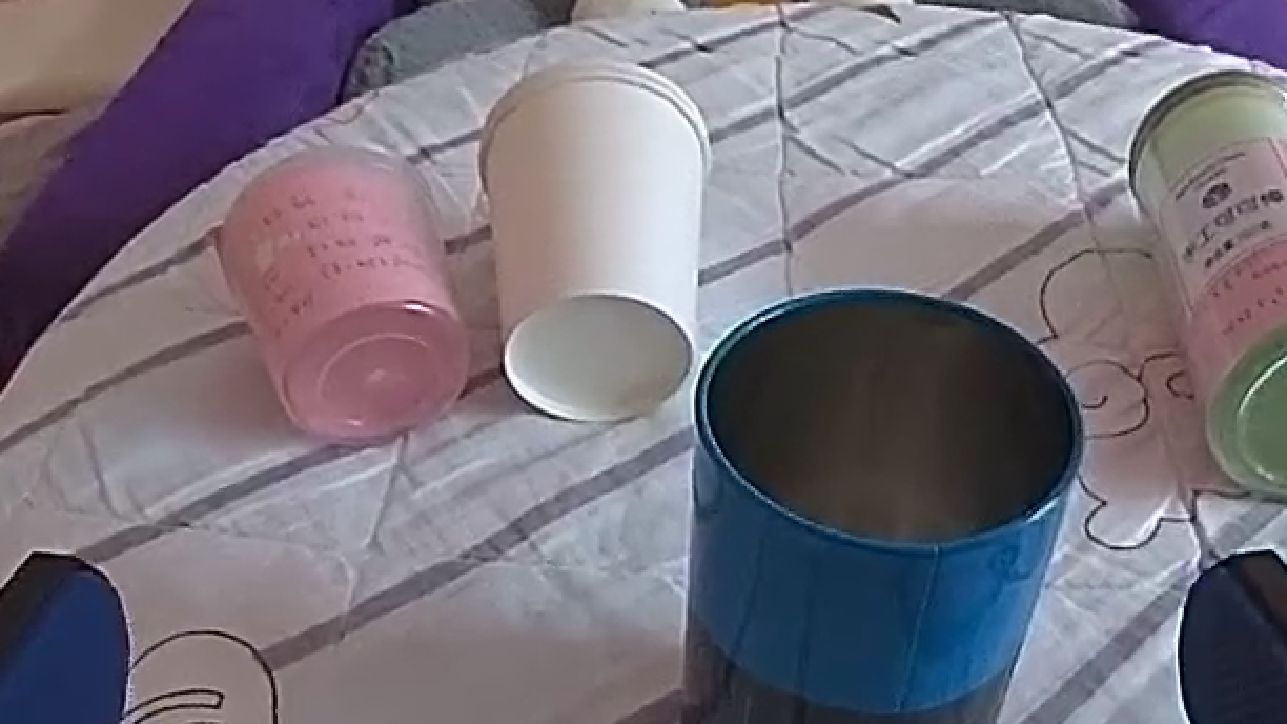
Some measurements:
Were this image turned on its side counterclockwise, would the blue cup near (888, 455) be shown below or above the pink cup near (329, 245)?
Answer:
Above.
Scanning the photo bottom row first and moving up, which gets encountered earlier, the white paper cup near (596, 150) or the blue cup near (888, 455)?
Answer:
The blue cup.
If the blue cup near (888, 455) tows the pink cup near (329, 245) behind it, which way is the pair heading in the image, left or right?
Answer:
Right.
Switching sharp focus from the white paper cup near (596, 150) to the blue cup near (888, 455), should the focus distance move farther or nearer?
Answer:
Nearer.
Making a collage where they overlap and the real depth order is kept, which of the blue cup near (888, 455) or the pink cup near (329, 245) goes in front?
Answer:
The blue cup.
